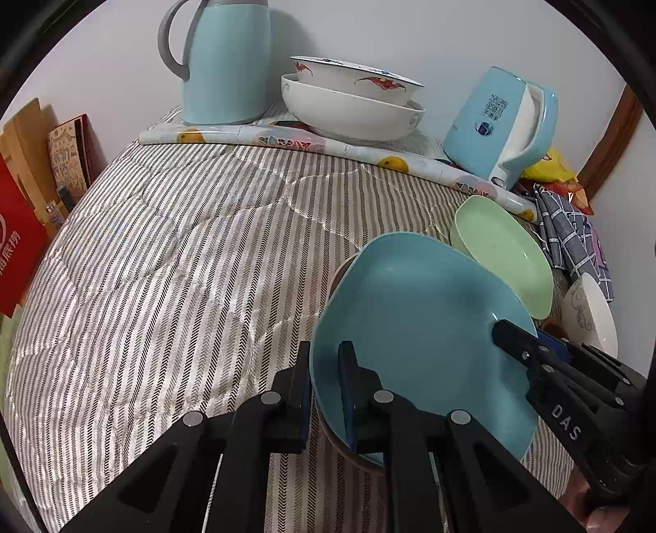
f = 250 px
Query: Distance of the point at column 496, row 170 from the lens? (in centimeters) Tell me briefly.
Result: 28.4 cm.
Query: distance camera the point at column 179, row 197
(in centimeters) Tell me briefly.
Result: Approximately 19.6 cm.
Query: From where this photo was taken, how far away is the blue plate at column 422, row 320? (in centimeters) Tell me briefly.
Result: 15.3 cm or so.
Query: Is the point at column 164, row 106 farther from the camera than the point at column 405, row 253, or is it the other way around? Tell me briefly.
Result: Probably the point at column 164, row 106.
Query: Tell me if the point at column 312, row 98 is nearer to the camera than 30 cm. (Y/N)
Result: Y.
